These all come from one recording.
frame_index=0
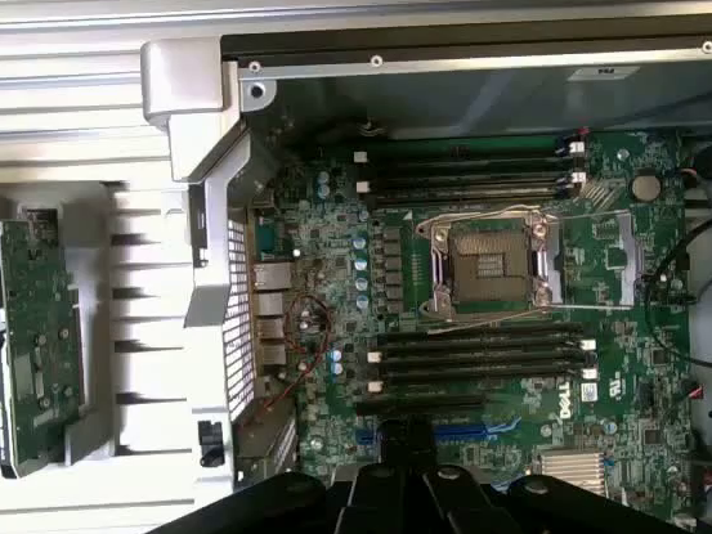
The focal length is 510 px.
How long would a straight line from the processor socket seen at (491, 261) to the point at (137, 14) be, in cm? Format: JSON {"answer_cm": 31.5}
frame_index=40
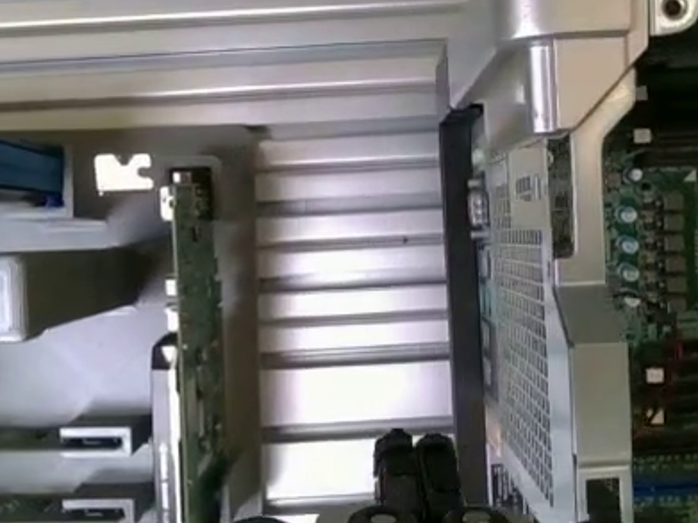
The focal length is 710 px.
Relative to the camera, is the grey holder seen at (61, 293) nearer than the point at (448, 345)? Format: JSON {"answer": true}
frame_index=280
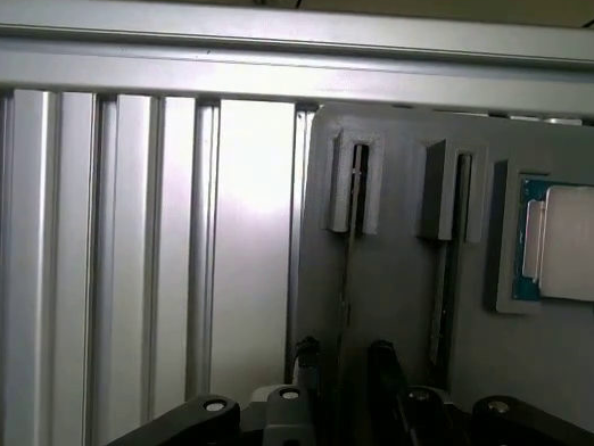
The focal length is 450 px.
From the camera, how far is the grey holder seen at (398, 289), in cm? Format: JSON {"answer_cm": 17.4}
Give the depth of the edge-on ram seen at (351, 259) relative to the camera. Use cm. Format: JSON {"answer_cm": 15.9}
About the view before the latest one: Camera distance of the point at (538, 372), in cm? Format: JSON {"answer_cm": 24.1}
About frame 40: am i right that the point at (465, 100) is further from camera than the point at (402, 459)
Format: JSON {"answer": true}
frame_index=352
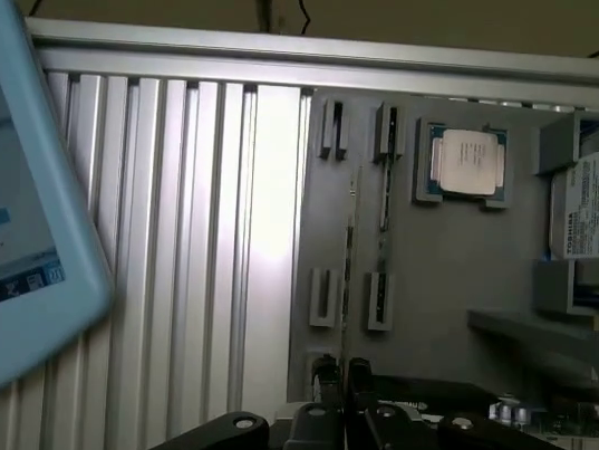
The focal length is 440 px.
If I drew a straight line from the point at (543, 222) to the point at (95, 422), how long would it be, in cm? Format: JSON {"answer_cm": 32.8}
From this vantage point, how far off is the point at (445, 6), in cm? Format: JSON {"answer_cm": 126.4}
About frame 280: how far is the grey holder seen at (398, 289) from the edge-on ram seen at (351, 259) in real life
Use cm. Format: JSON {"answer_cm": 2.8}
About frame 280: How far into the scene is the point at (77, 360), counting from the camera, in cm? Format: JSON {"answer_cm": 17.9}
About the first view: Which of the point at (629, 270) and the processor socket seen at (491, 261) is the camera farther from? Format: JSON {"answer": "processor socket seen at (491, 261)"}
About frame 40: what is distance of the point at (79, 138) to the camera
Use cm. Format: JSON {"answer_cm": 35.7}
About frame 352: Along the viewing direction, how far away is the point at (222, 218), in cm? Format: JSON {"answer_cm": 29.9}
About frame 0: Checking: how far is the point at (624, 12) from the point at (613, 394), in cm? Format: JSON {"answer_cm": 27.5}
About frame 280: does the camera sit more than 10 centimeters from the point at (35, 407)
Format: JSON {"answer": true}
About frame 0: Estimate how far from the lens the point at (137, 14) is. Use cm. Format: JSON {"answer_cm": 38.1}
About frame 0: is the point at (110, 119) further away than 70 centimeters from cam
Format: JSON {"answer": false}
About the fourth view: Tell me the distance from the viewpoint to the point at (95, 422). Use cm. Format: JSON {"answer_cm": 27.9}
